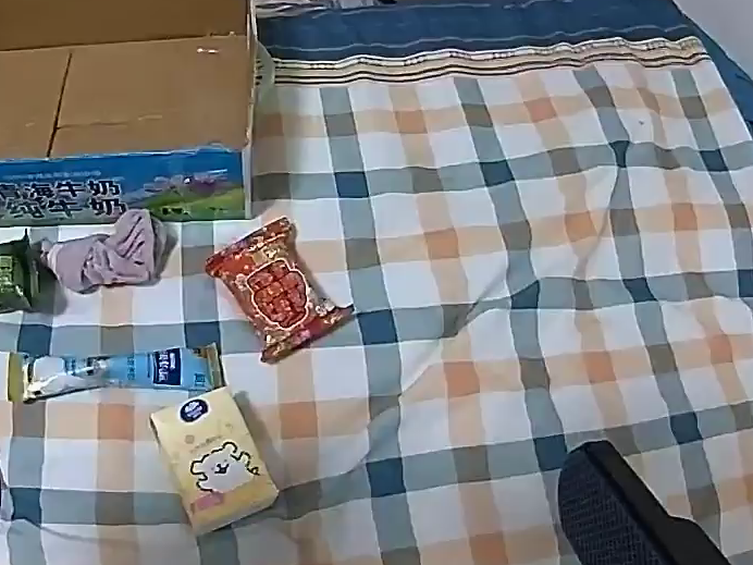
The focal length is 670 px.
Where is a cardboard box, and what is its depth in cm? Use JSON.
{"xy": [87, 90], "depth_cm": 67.6}
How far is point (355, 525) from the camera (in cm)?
47.4
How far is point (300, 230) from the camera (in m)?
0.596
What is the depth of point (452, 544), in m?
0.470
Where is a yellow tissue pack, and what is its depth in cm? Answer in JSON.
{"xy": [220, 474], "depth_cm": 44.8}
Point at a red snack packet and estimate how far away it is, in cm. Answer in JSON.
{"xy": [262, 272], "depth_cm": 55.2}
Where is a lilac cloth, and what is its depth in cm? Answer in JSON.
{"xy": [123, 257], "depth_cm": 54.9}
